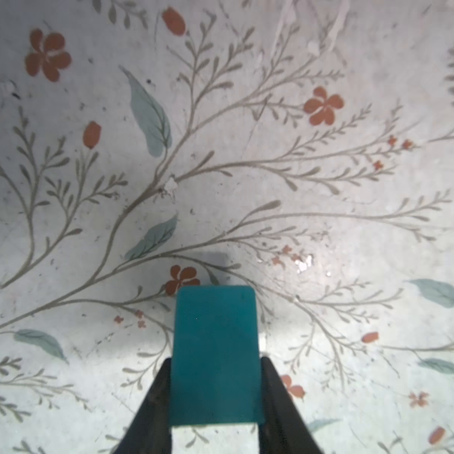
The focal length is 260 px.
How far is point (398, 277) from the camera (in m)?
0.115
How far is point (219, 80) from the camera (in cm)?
9.6
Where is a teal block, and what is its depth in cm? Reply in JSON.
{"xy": [215, 355], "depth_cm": 8.5}
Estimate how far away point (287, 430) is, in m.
0.063
